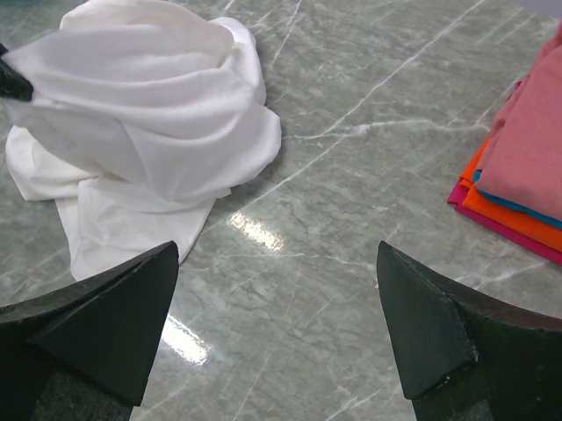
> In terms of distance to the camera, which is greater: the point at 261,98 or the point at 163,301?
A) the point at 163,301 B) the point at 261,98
B) the point at 261,98
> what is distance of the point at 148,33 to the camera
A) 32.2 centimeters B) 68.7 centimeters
A) 32.2 centimeters
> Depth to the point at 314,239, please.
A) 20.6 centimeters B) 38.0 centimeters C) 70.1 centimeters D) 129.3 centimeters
B) 38.0 centimeters
